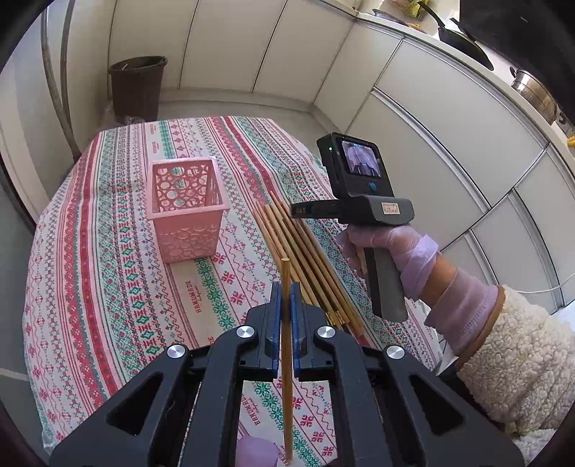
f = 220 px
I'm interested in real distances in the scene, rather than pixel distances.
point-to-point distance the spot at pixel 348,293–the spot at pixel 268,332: 0.26 meters
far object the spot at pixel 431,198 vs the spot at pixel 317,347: the spot at pixel 431,198
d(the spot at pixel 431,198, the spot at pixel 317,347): 0.83 meters
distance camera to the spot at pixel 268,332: 0.08 meters
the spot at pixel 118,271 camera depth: 0.21 meters
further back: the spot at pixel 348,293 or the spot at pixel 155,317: the spot at pixel 348,293
